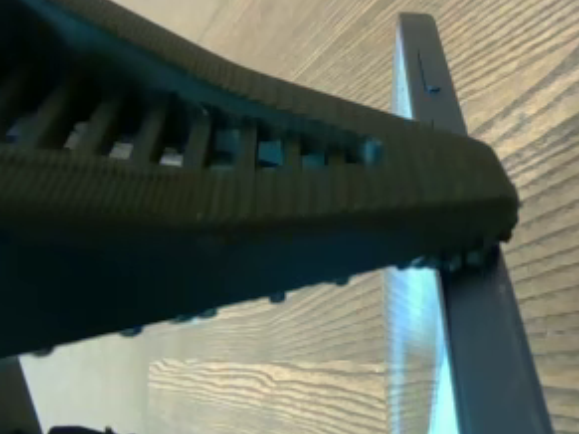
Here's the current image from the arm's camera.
Question: Which is nearer in depth, pixel <422, 231> or pixel <420, 46>?
a. pixel <422, 231> b. pixel <420, 46>
Answer: a

Question: Give the 3D distance separating pixel <420, 46> and pixel <305, 349>.
a. 55.2 inches b. 13.1 inches c. 26.8 inches
Answer: b

Question: How far does pixel <554, 401> lie from the point of view of this shot?
a. 8.7 inches b. 5.3 inches
Answer: a

Question: Quick one: depth of pixel <516, 178>?
a. 19.7 inches b. 9.9 inches
Answer: b

Question: Quick one: pixel <203, 363> nearer the lens than pixel <305, 349>?
a. No b. Yes
Answer: a

Question: What's the range from the camera to pixel <345, 403>?
a. 9.0 inches b. 14.6 inches c. 5.5 inches d. 3.4 inches
Answer: b

Question: How far do you reckon pixel <203, 363> is from pixel <516, 178>?
a. 66.2 inches b. 18.2 inches c. 34.7 inches
Answer: b

Question: Tell me the distance between pixel <554, 401> and pixel <422, 231>.
a. 7.5 inches b. 4.4 inches
Answer: a

